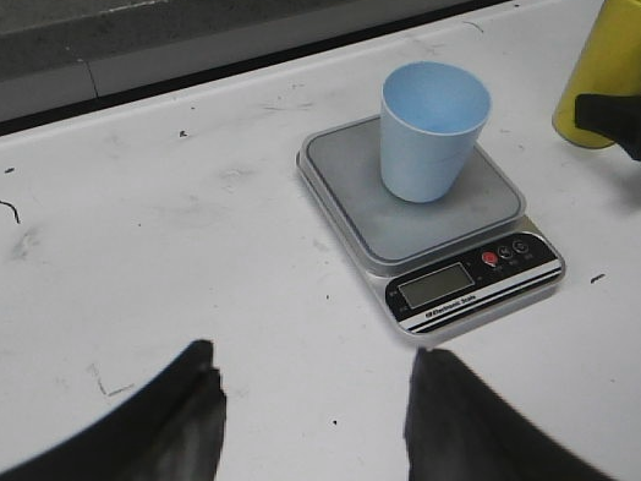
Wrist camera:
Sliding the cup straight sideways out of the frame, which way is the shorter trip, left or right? Right.
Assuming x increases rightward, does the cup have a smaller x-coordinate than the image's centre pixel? No.
